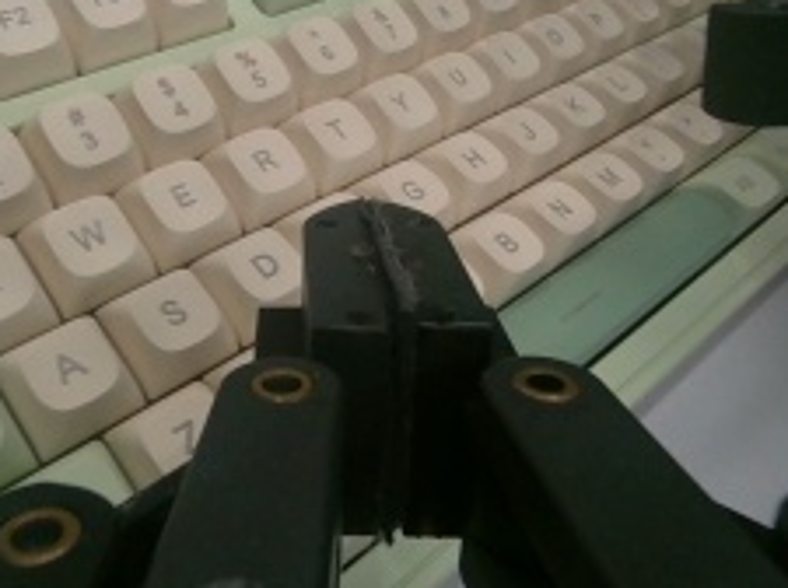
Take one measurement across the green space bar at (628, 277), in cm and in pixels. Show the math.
Actual size ≈ 1.6 cm
Opposite edges: (602, 241), (649, 306)
Size in the image = √((649 - 602)² + (306 - 241)²) = 80 px
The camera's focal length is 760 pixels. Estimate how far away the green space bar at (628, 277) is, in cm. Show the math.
Distance = focal length · actual size / size in the image = 760 · 1.6 / 80 = 15.2 cm
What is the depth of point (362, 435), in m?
0.08
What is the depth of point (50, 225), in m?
0.12
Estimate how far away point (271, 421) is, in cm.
6.9
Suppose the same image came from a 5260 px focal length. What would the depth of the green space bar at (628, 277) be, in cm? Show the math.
Distance = focal length · actual size / size in the image = 5260 · 1.6 / 80 = 105.2 cm
